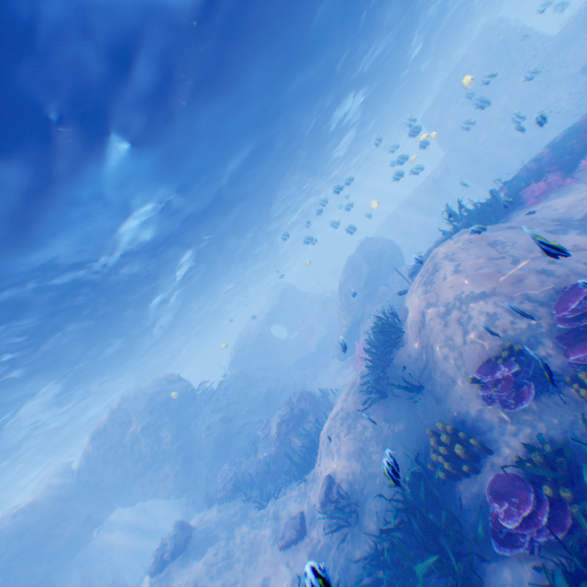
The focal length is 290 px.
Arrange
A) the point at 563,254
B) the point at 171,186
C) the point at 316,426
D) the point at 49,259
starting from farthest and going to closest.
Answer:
the point at 316,426 > the point at 171,186 > the point at 49,259 > the point at 563,254

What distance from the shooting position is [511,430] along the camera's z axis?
6180mm

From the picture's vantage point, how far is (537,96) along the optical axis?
22.3 meters

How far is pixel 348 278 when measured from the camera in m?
22.7

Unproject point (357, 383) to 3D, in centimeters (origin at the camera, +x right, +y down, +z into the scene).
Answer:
(249, 354, 1148)

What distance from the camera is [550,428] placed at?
5.69 metres

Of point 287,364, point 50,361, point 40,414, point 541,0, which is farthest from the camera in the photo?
point 541,0

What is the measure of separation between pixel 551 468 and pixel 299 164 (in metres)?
19.9

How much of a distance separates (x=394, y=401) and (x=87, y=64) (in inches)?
469

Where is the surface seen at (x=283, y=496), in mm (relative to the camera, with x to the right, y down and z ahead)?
(-415, 8750, 12641)

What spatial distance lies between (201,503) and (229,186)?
1911 centimetres

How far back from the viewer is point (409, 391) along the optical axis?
30.0 feet

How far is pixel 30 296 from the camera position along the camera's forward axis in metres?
10.4

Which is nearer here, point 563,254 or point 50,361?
point 563,254

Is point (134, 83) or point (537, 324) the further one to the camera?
point (134, 83)

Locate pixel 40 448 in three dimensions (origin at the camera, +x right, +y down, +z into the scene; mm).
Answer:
(-20649, 12629, 23984)

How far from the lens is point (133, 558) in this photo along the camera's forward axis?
2206 centimetres

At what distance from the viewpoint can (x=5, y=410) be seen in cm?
1498

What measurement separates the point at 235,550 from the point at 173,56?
52.8 feet

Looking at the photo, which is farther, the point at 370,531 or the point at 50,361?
the point at 50,361

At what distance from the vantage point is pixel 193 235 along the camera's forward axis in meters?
16.3

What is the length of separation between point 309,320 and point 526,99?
2647 cm

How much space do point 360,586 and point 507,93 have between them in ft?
108
